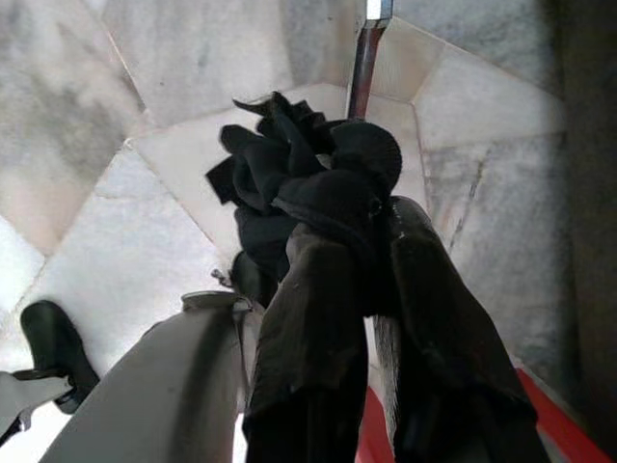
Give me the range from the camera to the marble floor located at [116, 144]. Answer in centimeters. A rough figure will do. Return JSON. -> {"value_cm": 64}
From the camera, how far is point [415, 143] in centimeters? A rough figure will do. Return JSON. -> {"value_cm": 66}
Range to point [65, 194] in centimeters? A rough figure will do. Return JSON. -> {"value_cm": 64}
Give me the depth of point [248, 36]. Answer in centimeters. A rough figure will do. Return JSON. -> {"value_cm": 63}
